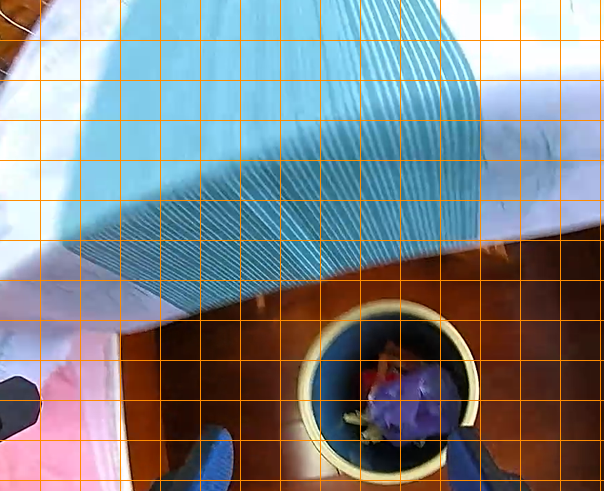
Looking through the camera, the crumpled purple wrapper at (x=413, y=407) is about 53.4 centimeters away.
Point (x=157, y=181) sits 19.5 centimeters from the camera.
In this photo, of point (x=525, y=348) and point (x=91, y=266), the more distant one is point (x=525, y=348).
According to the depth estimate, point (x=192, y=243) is 22.5 centimeters from the camera.
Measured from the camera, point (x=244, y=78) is 20.1 centimeters away.
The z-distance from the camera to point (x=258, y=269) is 26.0 centimeters.
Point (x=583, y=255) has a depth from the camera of 68.2 centimeters.
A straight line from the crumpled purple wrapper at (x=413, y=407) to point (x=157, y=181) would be 47.9 centimeters long.
